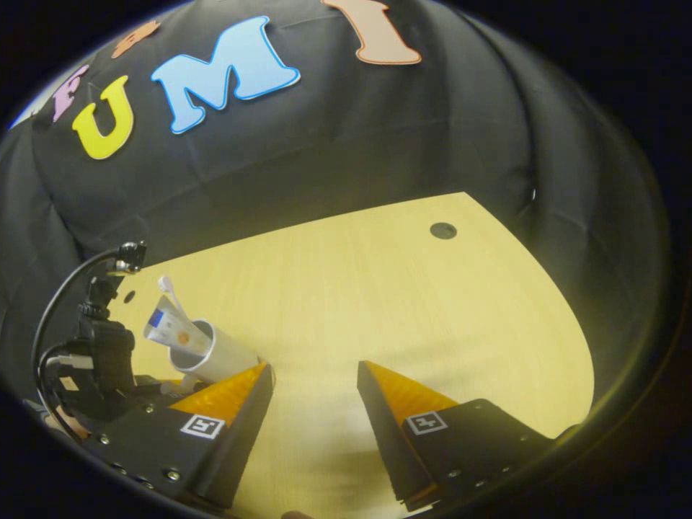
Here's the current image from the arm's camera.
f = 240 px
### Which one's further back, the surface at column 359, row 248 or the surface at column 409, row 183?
surface at column 409, row 183

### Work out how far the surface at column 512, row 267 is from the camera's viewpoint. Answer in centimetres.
32.8

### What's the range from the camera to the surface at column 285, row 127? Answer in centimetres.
40.3

